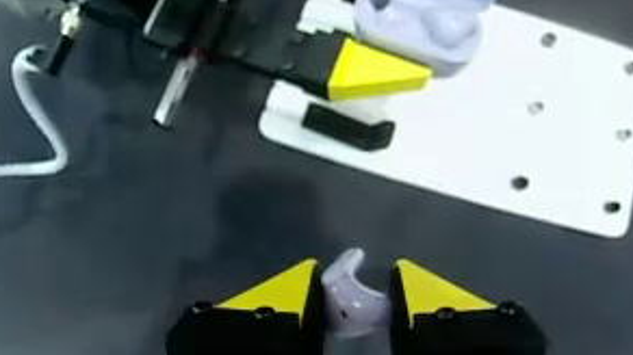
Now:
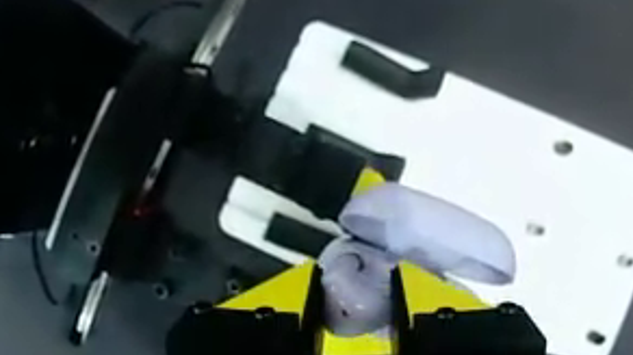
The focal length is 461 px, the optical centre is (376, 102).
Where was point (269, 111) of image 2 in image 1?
[299, 31]
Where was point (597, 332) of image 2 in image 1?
[611, 205]
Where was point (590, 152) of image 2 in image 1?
[574, 44]
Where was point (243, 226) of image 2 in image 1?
[281, 127]
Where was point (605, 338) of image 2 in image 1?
[621, 211]
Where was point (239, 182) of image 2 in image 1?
[276, 92]
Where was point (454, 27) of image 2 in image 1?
out of view
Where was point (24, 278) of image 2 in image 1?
[70, 216]
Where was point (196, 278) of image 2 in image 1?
[268, 41]
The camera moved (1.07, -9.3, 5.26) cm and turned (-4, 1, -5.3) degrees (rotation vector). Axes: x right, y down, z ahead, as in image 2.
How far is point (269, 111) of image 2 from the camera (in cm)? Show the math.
In image 1: (299, 31)
Lens distortion: small
Corrected for the turn = (299, 31) rotated by (4, -1, 5.3) degrees = (298, -10)
Disparity in y = -10 - 111 = -121 px
Pixels from centre = -10 - 102 = -112 px
Depth = (focal length · move down - pixels from centre · move ahead) / disparity = (461 · (-9.3) - (-112) · 5.26) / (-121) = (-4287.3 - (-589.12)) / (-121) = -3698.18 / (-121) = 30.6 cm
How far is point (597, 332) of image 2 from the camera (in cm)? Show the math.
In image 1: (611, 205)
Lens distortion: too large to triangulate
Estimated depth ≈ 27.6 cm
